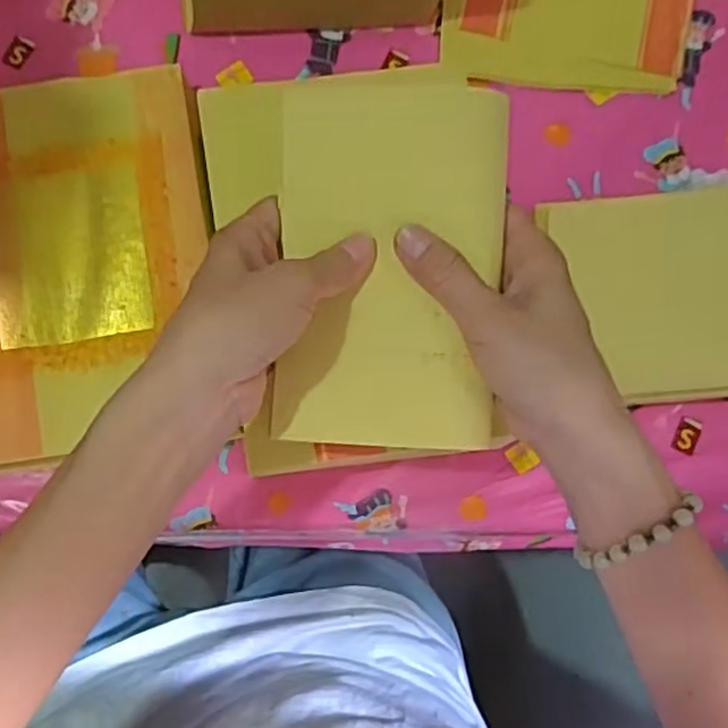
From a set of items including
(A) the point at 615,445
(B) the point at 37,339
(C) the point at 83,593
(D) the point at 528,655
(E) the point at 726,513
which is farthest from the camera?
(D) the point at 528,655

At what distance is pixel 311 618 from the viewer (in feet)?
1.883

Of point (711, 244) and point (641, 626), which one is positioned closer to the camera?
point (641, 626)

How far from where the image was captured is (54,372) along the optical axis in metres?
0.416

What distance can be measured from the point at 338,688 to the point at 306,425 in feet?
0.788

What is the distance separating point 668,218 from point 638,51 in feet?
0.413

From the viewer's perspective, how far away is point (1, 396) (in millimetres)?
406

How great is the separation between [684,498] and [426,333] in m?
0.136

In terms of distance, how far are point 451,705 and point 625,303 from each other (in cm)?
32.4

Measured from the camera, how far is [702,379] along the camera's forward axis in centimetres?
50.8

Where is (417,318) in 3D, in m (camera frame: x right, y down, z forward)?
(0.024, -0.020, 0.346)

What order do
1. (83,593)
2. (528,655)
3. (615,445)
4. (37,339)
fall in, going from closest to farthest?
(83,593) < (615,445) < (37,339) < (528,655)

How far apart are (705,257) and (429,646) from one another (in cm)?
35.0

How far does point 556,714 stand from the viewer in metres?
0.982

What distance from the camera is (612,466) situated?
320mm

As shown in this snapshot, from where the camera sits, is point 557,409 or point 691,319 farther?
point 691,319

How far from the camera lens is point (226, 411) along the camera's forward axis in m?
0.292

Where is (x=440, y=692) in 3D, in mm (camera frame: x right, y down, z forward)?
(59, 257, 549)

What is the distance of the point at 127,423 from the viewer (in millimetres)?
271

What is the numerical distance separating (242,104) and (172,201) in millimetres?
69

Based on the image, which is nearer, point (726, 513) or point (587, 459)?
point (587, 459)

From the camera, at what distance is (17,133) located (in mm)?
447

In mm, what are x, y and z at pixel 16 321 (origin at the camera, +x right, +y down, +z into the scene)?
(-206, -25, 415)
